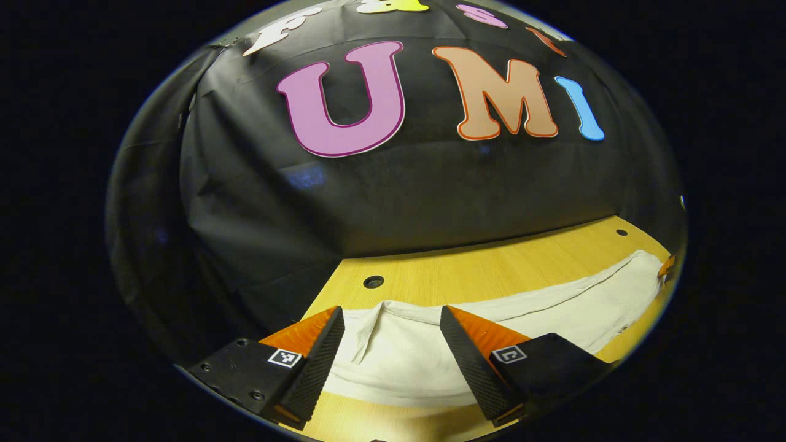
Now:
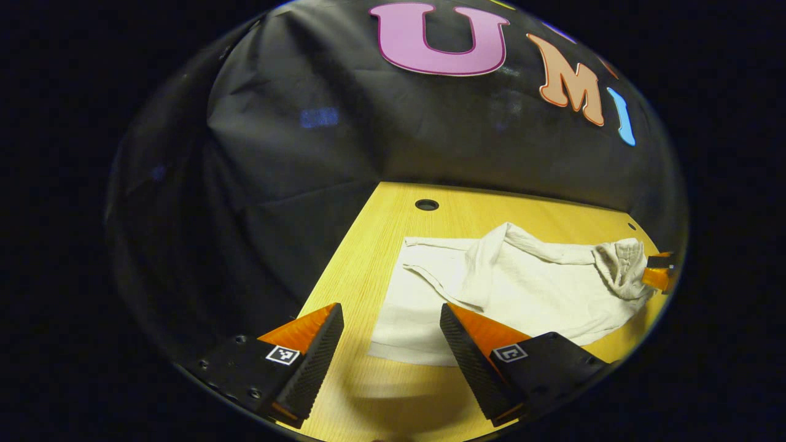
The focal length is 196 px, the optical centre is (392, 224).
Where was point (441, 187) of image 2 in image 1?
[394, 258]
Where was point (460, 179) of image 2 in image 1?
[408, 247]
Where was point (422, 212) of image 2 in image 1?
[368, 290]
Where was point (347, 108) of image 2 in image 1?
[288, 206]
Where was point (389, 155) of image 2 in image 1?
[339, 238]
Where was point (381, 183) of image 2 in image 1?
[342, 262]
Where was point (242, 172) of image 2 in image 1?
[228, 262]
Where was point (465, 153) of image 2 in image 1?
[401, 224]
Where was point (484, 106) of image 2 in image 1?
[404, 174]
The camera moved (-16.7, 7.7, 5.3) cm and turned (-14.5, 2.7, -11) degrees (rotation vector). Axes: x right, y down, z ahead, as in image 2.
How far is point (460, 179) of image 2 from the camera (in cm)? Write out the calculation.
Match in image 1: (408, 247)
Lens distortion: too large to triangulate
Estimated depth: about 49.1 cm
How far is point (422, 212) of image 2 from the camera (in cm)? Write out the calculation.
Match in image 1: (368, 290)
Lens distortion: too large to triangulate
Estimated depth: about 40.1 cm
